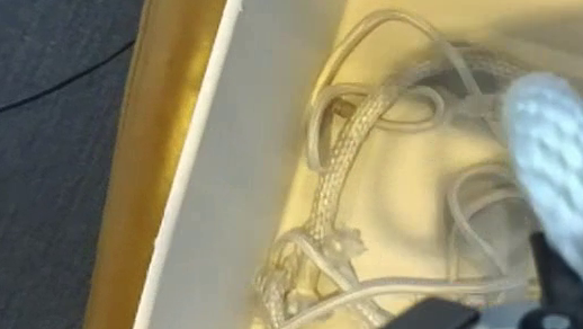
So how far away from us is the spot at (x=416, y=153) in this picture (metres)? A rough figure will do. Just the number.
0.48
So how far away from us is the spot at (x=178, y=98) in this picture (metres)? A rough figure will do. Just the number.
0.52
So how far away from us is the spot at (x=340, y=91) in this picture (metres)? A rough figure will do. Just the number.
0.48
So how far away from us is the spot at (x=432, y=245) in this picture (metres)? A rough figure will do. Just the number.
0.47
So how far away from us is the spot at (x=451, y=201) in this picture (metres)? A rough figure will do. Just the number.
0.47
